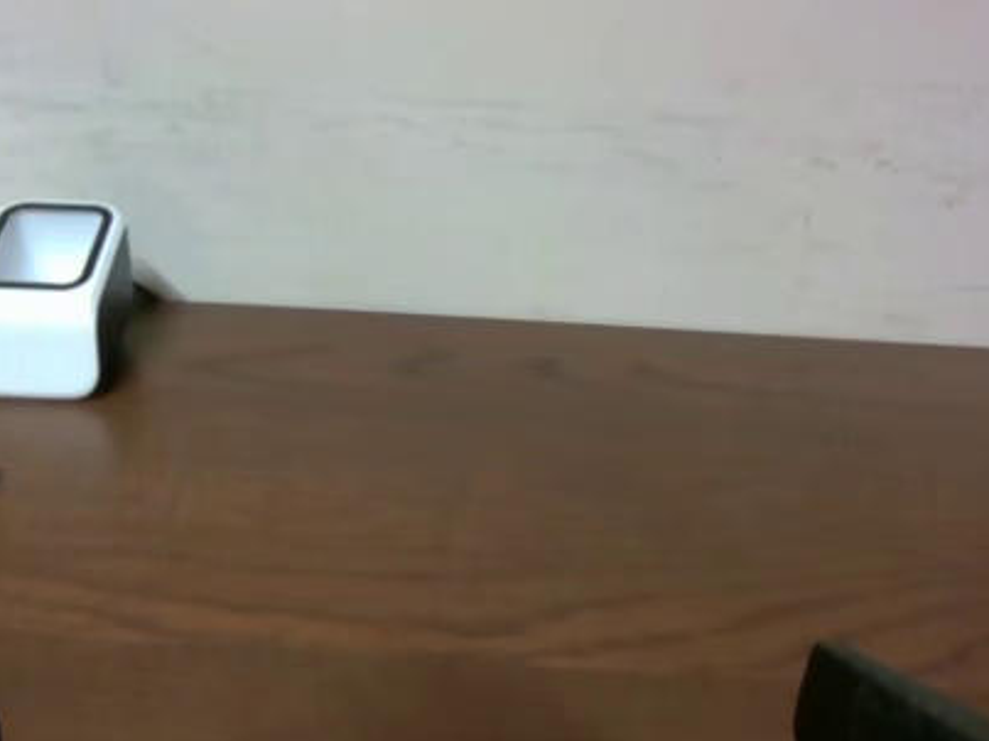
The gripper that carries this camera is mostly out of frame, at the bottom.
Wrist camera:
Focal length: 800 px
Query: How far is it, along the gripper's heading, from the fingertips to the white barcode scanner, in mm? No need to be exact.
Result: 377 millimeters
Query: Left or right of the gripper: the white barcode scanner?
Result: left
